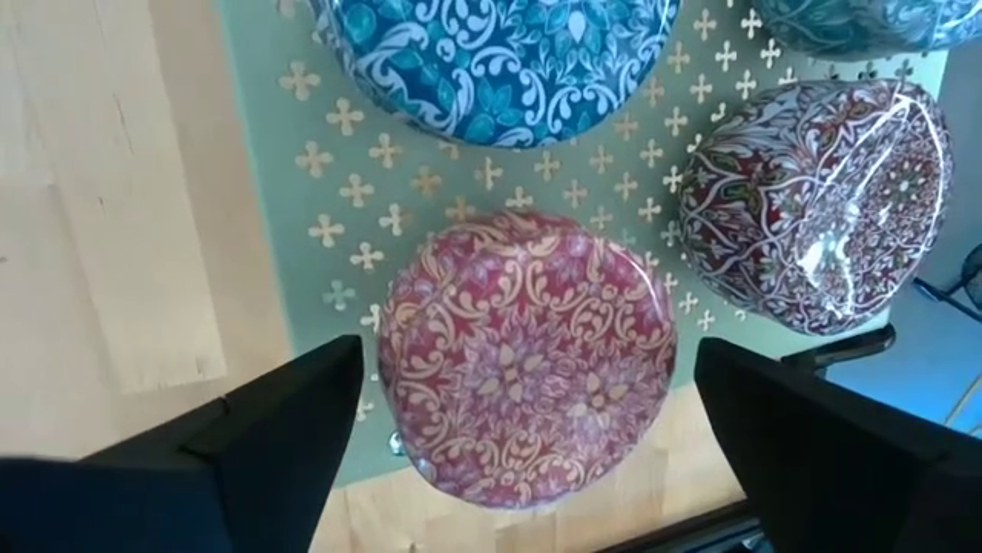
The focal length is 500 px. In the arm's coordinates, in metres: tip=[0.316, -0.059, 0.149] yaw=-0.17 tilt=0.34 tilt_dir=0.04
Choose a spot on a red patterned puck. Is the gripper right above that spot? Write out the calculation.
Red patterned puck: at (531, 357)
Where the gripper would land: (536, 357)
Offset right in the image ≈ -0.007 m
Offset up in the image ≈ 0.008 m
Image right, in the arm's axes = (cos(yaw), sin(yaw)) = (cos(-0.17), sin(-0.17)) = (0.986, -0.169)
Image up, in the arm's axes = (-sin(yaw), cos(yaw)) = (0.169, 0.986)
Move = offset right × image right + offset up × image up = -0.007 × (0.986, -0.169) + 0.008 × (0.169, 0.986) = (-0.006, 0.009) m
Target = tip + move = (0.316, -0.059) + (-0.006, 0.009) = (0.310, -0.050) m
Distance to move = √((-0.006)² + 0.009²) = 0.011 m
Lined up (within 0.02 m)? 0.011 < 0.02, so yes
